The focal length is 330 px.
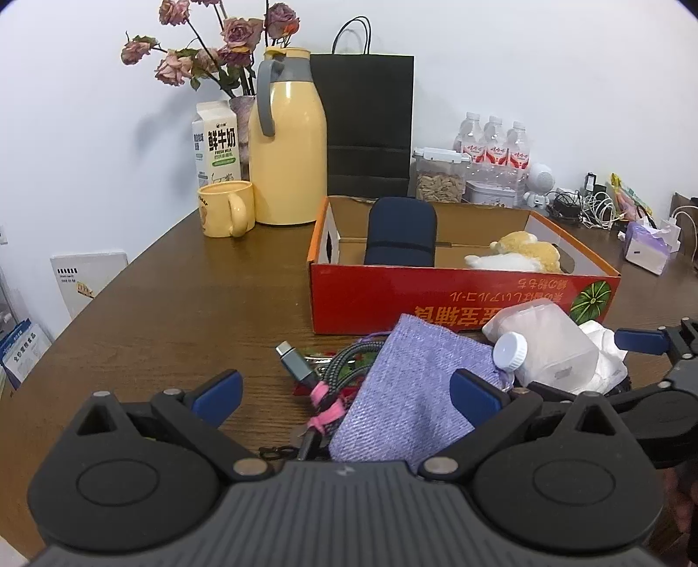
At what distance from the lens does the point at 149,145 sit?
0.679 m

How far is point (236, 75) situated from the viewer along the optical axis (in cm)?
51.5

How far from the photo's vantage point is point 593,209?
26.28 inches

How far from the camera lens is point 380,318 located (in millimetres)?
275

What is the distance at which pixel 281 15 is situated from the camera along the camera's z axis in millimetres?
405

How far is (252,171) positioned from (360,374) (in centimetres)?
44.0

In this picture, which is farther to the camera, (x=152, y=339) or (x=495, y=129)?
(x=495, y=129)

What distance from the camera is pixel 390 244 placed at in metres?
0.315

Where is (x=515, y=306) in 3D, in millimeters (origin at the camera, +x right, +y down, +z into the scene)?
(148, 13, 260)

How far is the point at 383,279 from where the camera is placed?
0.830 ft

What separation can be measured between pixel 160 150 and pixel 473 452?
35.57 inches

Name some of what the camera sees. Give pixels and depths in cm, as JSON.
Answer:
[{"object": "purple pouch", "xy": [406, 393], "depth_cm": 18.1}]

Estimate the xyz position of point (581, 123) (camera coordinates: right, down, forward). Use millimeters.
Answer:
(639, -458, 626)

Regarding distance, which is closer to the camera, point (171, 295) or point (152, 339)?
point (152, 339)

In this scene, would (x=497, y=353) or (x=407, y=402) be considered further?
(x=497, y=353)

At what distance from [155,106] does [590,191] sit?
117.7 cm

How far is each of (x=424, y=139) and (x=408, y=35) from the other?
10.29 inches

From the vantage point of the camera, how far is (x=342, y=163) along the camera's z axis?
62.2 cm
